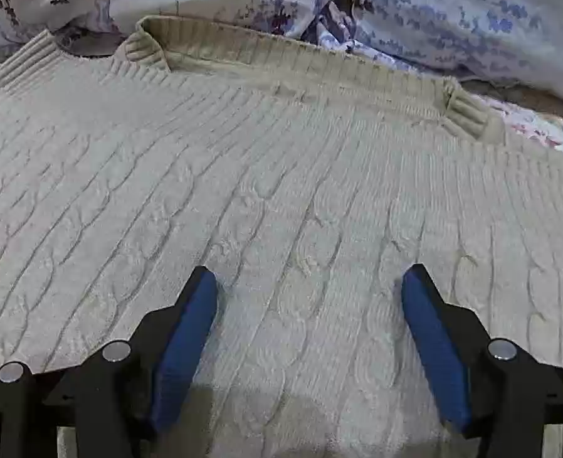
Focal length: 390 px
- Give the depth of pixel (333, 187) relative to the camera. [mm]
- It's 147mm away.
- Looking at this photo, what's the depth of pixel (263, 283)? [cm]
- Approximately 11.9cm.
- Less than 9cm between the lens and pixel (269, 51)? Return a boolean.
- False
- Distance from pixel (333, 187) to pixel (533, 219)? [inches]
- Somewhere around 3.4in.
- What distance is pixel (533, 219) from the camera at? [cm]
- About 13.5cm.
